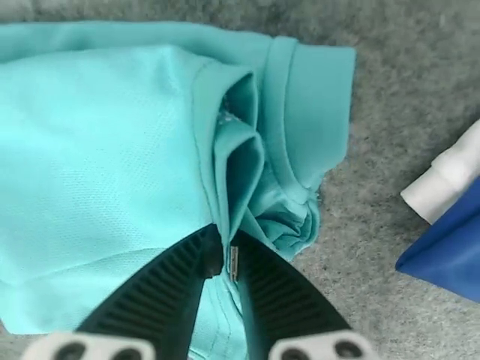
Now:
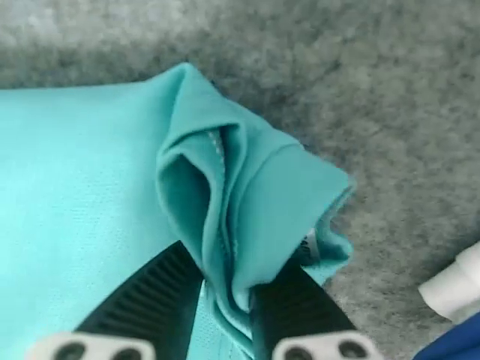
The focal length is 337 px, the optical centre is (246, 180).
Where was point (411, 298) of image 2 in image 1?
[396, 208]
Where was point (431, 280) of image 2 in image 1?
[411, 184]
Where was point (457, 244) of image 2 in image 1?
[432, 153]
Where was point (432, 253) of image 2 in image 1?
[411, 163]
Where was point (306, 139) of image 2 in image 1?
hidden
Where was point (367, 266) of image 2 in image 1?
[355, 178]
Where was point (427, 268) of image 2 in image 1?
[407, 178]
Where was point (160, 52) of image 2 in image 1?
out of view
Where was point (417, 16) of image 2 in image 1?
out of view
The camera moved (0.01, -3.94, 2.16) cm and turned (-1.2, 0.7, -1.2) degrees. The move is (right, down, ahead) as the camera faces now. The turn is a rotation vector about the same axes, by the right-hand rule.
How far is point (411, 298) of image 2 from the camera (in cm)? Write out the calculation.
Match in image 1: (396, 208)
Lens distortion: small
Without the rotation = (396, 208) rotated by (1.2, -0.7, 1.2) degrees = (390, 204)
Shift in y = 204 - 298 = -94 px
Pixels from centre = 204 - 180 = 24 px
Depth = (focal length * move down - pixels from centre * move ahead) / shift = (337 * (-3.94) - 24 * 2.16) / (-94) = (-1327.78 - 51.84) / (-94) = -1379.62 / (-94) = 14.7 cm
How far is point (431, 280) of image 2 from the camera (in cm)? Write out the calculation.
Match in image 1: (411, 184)
Lens distortion: small
Without the rotation = (411, 184) rotated by (1.2, -0.7, 1.2) degrees = (406, 180)
Shift in y = 180 - 280 = -100 px
Pixels from centre = 180 - 180 = 0 px
Depth = (focal length * move down - pixels from centre * move ahead) / shift = (337 * (-3.94) - 0 * 2.16) / (-100) = (-1327.78 - 0) / (-100) = -1327.78 / (-100) = 13.3 cm
